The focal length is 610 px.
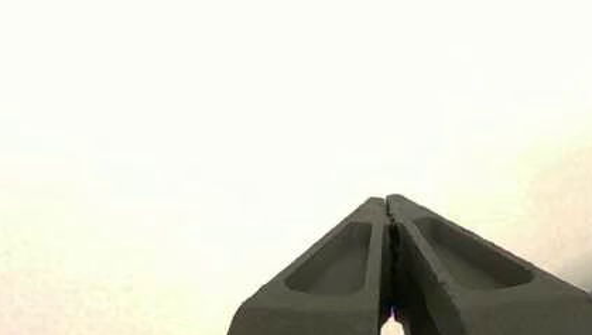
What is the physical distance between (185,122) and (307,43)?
0.343 ft

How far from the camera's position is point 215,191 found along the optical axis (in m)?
0.383

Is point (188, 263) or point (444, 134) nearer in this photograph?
point (188, 263)

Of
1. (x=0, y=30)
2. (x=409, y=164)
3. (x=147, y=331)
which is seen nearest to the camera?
(x=147, y=331)

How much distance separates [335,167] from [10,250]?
0.194 metres

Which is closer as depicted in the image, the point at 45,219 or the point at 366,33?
the point at 45,219

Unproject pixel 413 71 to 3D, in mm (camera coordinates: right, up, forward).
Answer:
(84, 69, 427)

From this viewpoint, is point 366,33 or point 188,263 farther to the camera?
point 366,33

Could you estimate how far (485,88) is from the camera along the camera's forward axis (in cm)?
42.2

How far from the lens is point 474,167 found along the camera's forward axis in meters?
0.394

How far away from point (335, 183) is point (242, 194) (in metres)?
0.058

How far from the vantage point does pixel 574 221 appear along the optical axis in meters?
0.377

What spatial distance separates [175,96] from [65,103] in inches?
2.76

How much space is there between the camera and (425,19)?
17.70 inches

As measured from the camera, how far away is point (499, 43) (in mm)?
441

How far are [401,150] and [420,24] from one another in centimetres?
11.0

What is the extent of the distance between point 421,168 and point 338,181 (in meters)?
0.055

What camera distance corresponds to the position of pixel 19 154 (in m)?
0.392

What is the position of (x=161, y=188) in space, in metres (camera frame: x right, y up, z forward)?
(-0.081, -0.012, 0.383)

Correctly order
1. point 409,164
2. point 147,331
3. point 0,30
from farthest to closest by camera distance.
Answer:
point 0,30
point 409,164
point 147,331

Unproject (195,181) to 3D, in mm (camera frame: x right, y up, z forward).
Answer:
(-61, -8, 386)

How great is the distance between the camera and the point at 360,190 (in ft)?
1.259

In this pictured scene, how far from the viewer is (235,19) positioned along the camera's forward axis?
44.5cm
